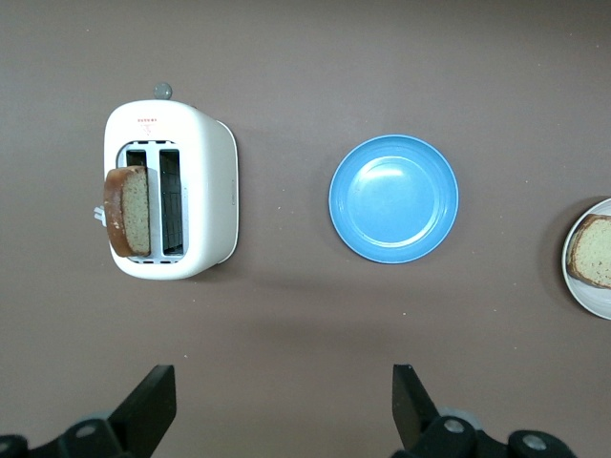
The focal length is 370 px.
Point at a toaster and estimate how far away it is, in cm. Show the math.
Location: (185, 148)
Edge pixels: (171, 100), (171, 279)
Apparent size = 279 - 100 = 179 px
Physical size ~ 21.5 cm
Distance from the camera = focal length * physical size / apparent size = 370 * 21.5 / 179 = 44.4 cm
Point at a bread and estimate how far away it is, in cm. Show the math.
Location: (126, 185)
Edge pixels: (124, 167), (128, 256)
Apparent size = sqrt((128 - 124)**2 + (256 - 167)**2) = 89 px
Physical size ~ 9.9 cm
Distance from the camera = focal length * physical size / apparent size = 370 * 9.9 / 89 = 41.2 cm
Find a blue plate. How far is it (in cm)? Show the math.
Location: (393, 195)
Edge pixels: (329, 198), (457, 198)
Apparent size = 457 - 329 = 128 px
Physical size ~ 19.5 cm
Distance from the camera = focal length * physical size / apparent size = 370 * 19.5 / 128 = 56.4 cm
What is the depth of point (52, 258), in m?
0.631
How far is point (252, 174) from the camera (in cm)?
59.8
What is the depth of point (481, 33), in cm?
55.8
